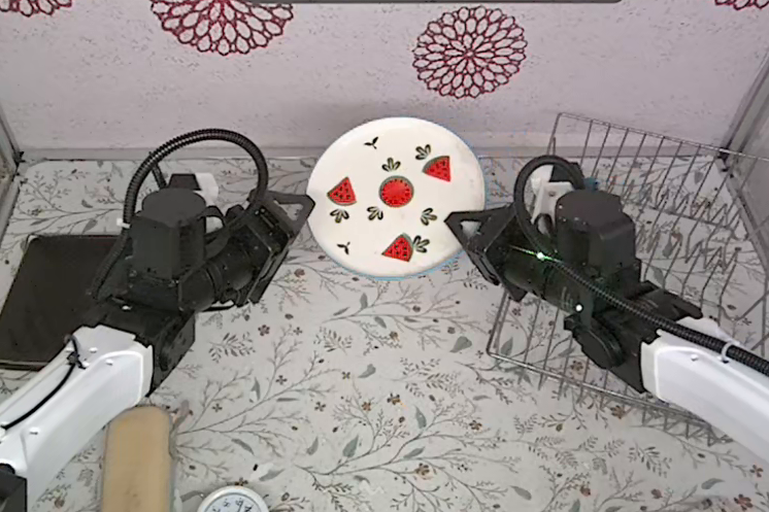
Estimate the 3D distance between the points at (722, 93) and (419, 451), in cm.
74.6
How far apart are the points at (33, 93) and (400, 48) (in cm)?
56.4
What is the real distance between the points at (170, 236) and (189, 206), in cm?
4.3
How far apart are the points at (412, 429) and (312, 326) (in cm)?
19.7
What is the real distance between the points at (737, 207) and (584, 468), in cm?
55.0
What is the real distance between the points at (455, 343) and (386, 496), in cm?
22.8
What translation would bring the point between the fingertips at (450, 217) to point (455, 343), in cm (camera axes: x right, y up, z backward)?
3.0, -16.6, -16.9
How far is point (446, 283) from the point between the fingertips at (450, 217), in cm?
25.0
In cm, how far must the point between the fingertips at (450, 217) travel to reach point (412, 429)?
27.7
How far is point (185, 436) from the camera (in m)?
0.936
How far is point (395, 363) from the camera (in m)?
1.004
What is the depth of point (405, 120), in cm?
88.8
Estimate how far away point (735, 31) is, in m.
1.118
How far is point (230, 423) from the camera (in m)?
0.951
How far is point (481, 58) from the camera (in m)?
1.155
